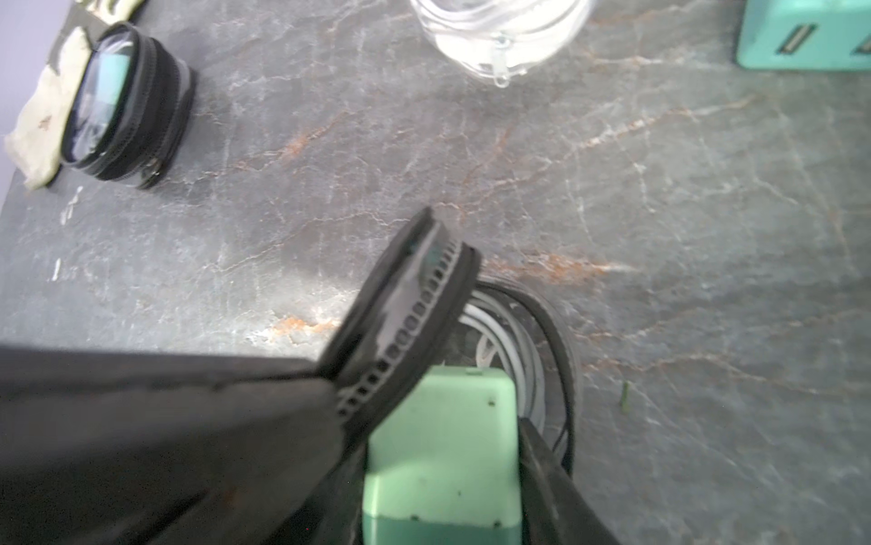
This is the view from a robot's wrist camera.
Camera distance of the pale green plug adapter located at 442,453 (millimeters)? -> 73 mm
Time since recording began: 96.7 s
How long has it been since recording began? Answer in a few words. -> 96.7 s
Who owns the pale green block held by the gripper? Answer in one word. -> Unknown
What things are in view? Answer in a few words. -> Green blocks, round zippered cases, cables, pale cloth-like item, grey veined surface, gripper
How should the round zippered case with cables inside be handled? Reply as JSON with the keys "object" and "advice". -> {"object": "round zippered case with cables", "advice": "Keep the lid open and clear of the gripper, and avoid snagging the cables or the zip."}
